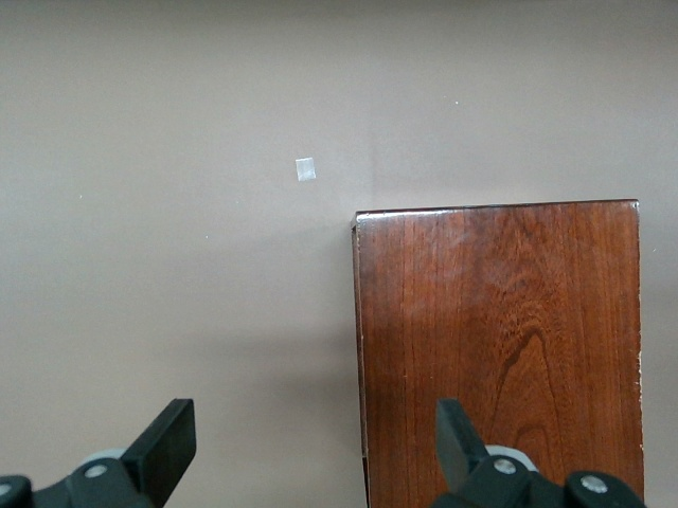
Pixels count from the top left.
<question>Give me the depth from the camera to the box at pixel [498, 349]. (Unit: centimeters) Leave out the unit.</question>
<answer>37.2</answer>
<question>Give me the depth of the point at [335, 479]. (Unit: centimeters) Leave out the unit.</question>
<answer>58.6</answer>
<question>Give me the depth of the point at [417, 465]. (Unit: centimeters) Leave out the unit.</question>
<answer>37.5</answer>
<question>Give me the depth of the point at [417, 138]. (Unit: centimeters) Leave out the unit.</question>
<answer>57.0</answer>
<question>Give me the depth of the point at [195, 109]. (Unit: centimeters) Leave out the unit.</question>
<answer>56.1</answer>
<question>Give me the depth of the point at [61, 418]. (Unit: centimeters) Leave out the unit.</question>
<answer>57.7</answer>
